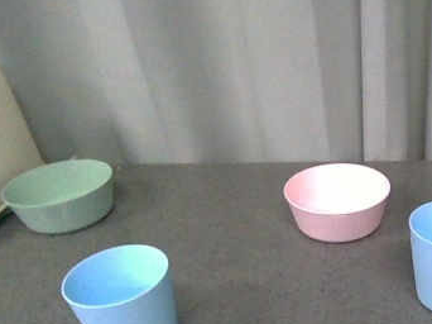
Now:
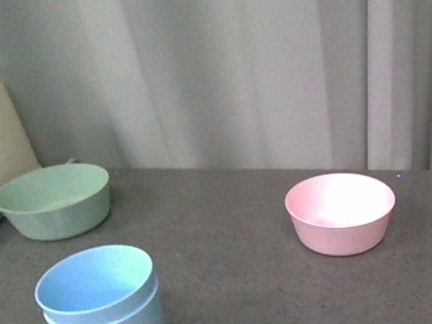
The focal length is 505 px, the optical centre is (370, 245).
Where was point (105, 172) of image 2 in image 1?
[108, 167]
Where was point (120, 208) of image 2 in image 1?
[123, 201]
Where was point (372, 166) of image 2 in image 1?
[368, 157]
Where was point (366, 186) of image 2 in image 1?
[362, 176]
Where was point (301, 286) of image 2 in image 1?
[300, 272]
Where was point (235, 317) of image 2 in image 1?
[238, 301]
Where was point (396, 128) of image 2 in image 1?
[390, 120]
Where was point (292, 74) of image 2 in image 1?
[288, 68]
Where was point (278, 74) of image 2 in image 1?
[275, 69]
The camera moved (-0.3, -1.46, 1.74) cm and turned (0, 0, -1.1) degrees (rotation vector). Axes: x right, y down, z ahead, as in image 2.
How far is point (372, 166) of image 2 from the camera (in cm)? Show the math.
Match in image 1: (368, 157)
Lens distortion: small
Corrected for the turn = (368, 157) rotated by (0, 0, 1.1) degrees = (370, 157)
Shift in y = 157 - 166 = -9 px, too small to triangulate
Estimated depth ~ 72.9 cm
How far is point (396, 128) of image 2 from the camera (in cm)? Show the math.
Match in image 1: (390, 120)
Lens distortion: small
Corrected for the turn = (390, 120) rotated by (0, 0, 1.1) degrees = (392, 120)
Shift in y = 120 - 128 = -8 px, too small to triangulate
Estimated depth ~ 68.5 cm
